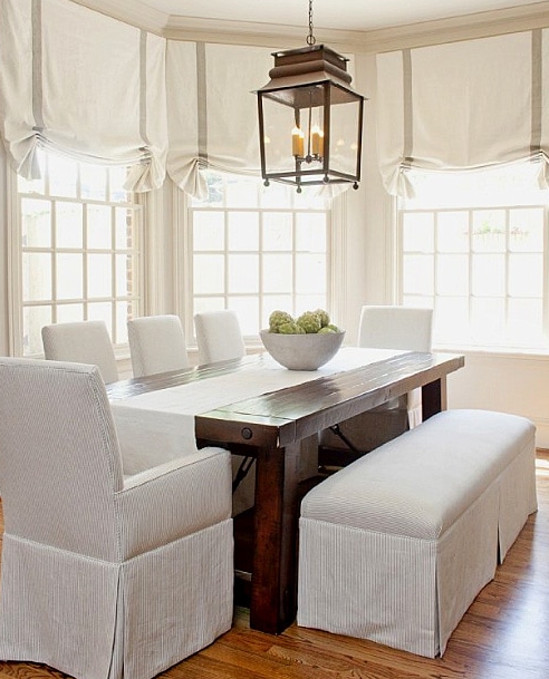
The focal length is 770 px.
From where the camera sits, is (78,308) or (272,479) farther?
(78,308)

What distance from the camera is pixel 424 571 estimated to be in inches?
96.3

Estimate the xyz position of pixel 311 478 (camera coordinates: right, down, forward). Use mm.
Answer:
(188, 701, 3882)

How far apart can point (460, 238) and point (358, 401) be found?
9.32 ft

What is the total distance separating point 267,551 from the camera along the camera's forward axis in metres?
2.64

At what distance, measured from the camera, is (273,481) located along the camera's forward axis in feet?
8.59

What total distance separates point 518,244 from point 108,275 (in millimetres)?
2783

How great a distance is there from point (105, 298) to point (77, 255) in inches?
13.8

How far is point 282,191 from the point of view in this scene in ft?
18.6

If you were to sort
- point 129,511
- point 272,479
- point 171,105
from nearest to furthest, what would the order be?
1. point 129,511
2. point 272,479
3. point 171,105

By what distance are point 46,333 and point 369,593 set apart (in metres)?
1.81

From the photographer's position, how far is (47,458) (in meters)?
2.22

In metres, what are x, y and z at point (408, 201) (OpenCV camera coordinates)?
(0.99, -1.02, 5.62)

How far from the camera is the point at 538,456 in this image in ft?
16.5

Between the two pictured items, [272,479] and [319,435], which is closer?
[272,479]

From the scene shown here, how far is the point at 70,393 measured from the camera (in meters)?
2.10

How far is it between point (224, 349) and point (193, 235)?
143 centimetres

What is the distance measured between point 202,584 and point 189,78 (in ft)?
12.6

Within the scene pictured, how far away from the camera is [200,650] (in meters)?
2.49

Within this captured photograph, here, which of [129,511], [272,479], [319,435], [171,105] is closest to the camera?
[129,511]

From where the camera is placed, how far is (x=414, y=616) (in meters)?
2.48

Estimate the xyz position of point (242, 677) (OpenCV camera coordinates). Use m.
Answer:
(-0.10, 1.01, 2.33)
